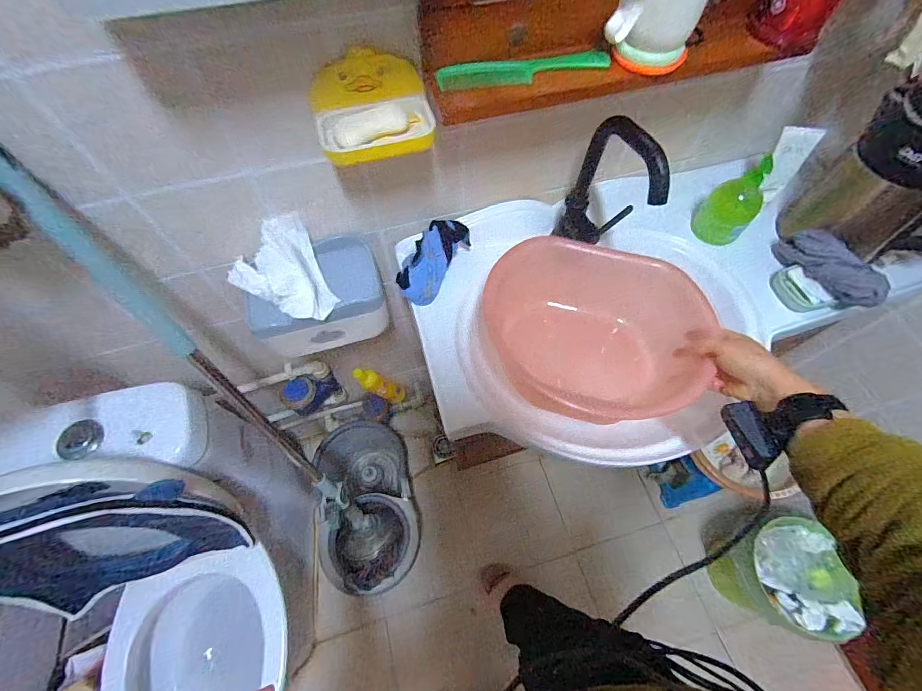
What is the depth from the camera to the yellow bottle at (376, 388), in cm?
115.4
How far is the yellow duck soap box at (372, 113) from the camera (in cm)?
47.5
